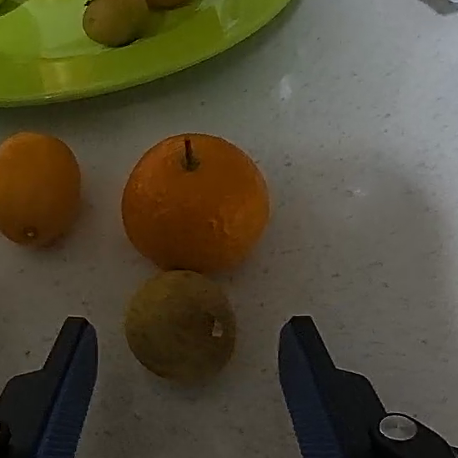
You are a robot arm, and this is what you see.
**Question:** Could a parallel gripper set to 5 cm close around the brown fruit?
**Answer:** yes

